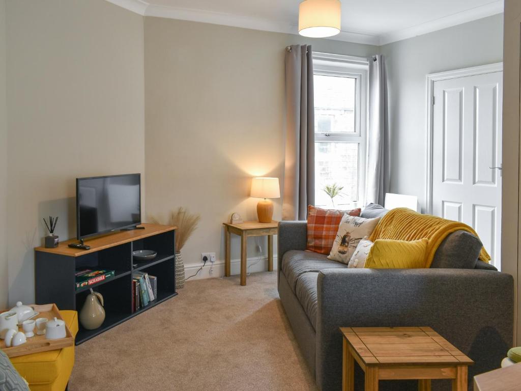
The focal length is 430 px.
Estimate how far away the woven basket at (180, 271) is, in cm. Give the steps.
Endpoints: (179, 252), (180, 289)
True size ≈ 35.1 cm
Apparent size = √((180 − 179)² + (289 − 252)²) = 37 px
Distance from the camera = focal length × true size / apparent size = 430 × 35.1 / 37 = 407.9 cm
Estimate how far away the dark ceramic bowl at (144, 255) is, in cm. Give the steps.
Endpoints: (132, 255), (156, 254)
True size ≈ 20.9 cm
Apparent size = √((156 − 132)² + (255 − 254)²) = 24 px
Distance from the camera = focal length × true size / apparent size = 430 × 20.9 / 24 = 374.5 cm
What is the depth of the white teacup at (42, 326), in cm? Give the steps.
Endpoints: (41, 317), (41, 334)
True size ≈ 8.6 cm
Apparent size = 334 − 317 = 17 px
Distance from the camera = focal length × true size / apparent size = 430 × 8.6 / 17 = 217.5 cm
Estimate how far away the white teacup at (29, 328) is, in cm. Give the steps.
Endpoints: (28, 319), (28, 337)
True size ≈ 8.8 cm
Apparent size = 337 − 319 = 18 px
Distance from the camera = focal length × true size / apparent size = 430 × 8.8 / 18 = 210.2 cm
